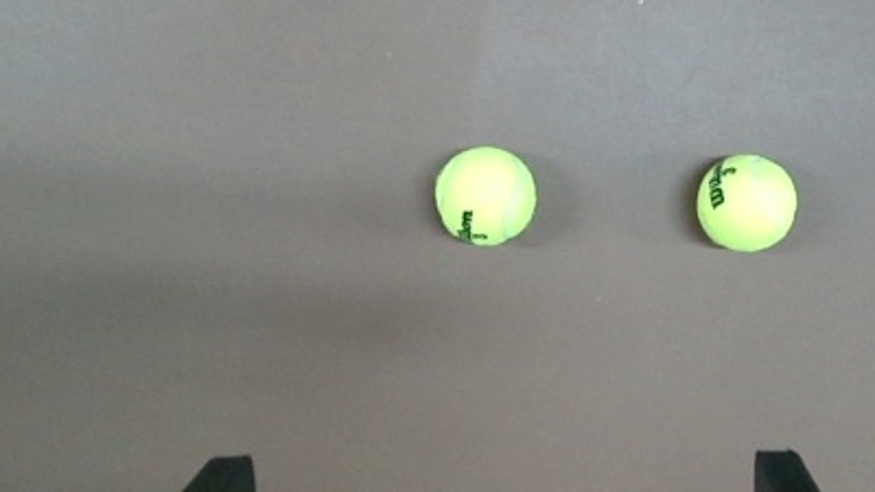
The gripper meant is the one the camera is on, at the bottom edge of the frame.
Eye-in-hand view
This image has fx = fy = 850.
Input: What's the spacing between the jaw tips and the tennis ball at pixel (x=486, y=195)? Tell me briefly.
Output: About 15.4 inches.
